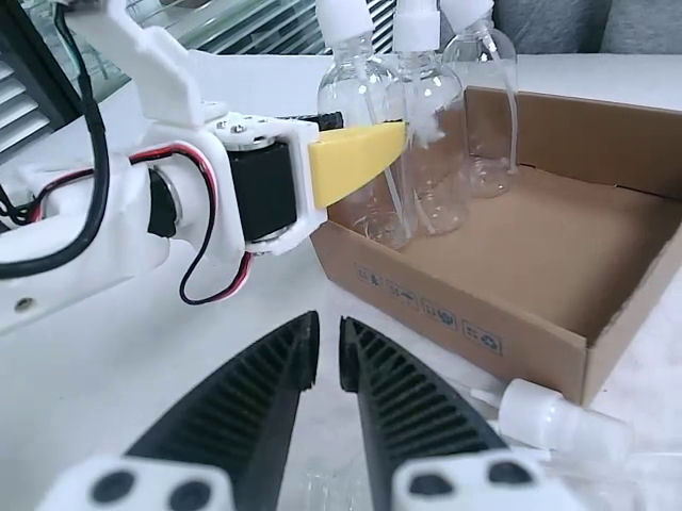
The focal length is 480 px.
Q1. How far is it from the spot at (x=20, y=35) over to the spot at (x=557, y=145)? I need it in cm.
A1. 68.4 cm

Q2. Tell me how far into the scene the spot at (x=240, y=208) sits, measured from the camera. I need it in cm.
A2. 16.4 cm

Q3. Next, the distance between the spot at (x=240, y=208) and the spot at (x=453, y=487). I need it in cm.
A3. 11.7 cm

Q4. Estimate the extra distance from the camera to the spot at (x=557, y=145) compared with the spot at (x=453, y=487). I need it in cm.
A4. 24.6 cm

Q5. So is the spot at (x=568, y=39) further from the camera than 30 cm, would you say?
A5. Yes

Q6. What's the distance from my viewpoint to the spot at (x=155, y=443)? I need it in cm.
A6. 8.4 cm

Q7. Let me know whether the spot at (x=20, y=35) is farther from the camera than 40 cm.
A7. Yes

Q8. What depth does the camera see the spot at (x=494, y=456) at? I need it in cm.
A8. 8.0 cm

